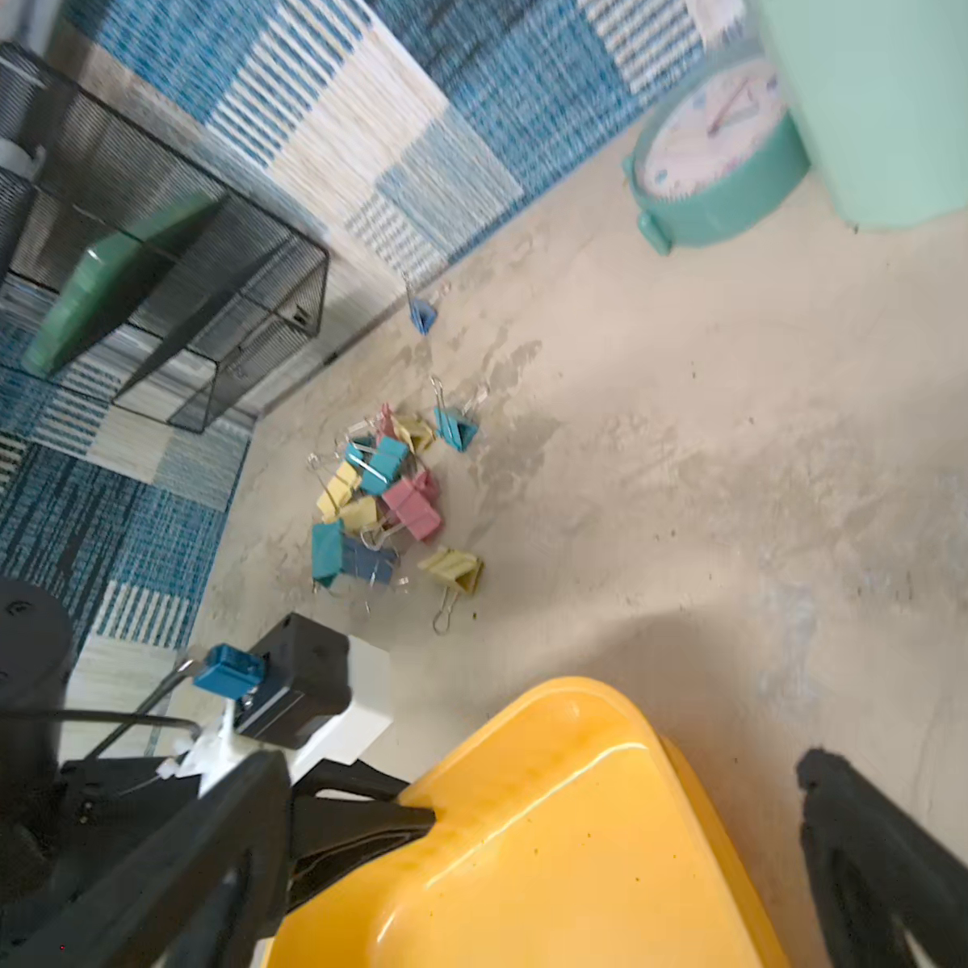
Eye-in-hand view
Query: If I want a cropped picture showing the pink clip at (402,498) without the round teal alarm clock, should I cut from the left or right side?
Result: Right
Query: If this photo were rotated 180 degrees, would the round teal alarm clock end up left of centre?
Result: Yes
Query: Scanning the photo from top to bottom, which of the pink clip or the round teal alarm clock would you reach first?
Result: The round teal alarm clock
Query: Sweeping upward from the bottom border of the picture, would the round teal alarm clock be reached after the pink clip?
Result: Yes
